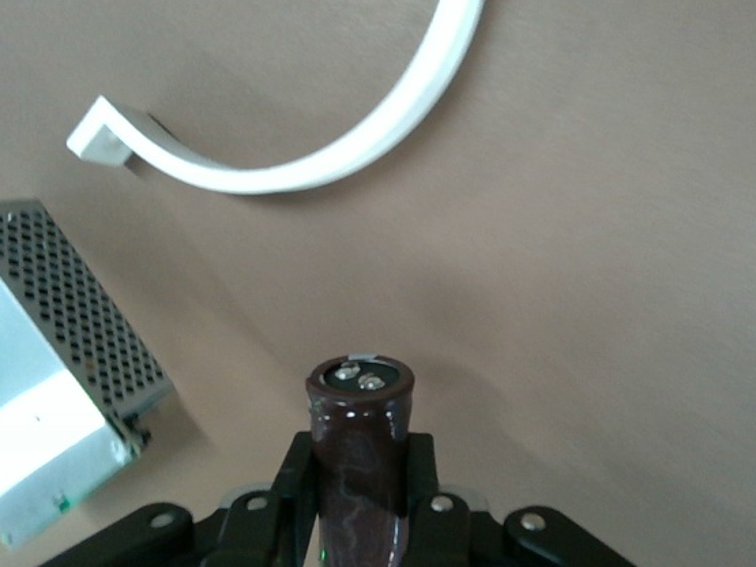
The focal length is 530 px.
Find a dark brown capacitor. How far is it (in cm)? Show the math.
Pixel: (358, 391)
Opposite edges: (319, 472), (403, 472)
Span in the image = 403 − 319 = 84 px
Real span ≈ 2.3 cm
Distance = focal length × real span ÷ span in the image = 530 × 2.3 ÷ 84 = 14.5 cm
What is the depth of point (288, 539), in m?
0.119
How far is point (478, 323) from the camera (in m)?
0.191
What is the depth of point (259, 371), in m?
0.223
